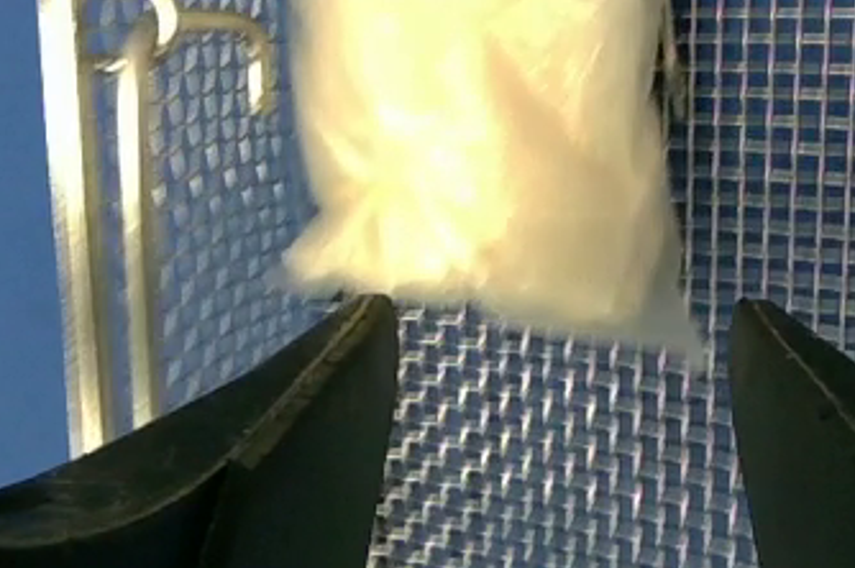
To be level with the tray at pixel (52, 75), the gripper must still advance 4.0 centimeters.
Compared with the fingertips, the tray at pixel (52, 75) sits off to the side by 8.3 centimeters left.
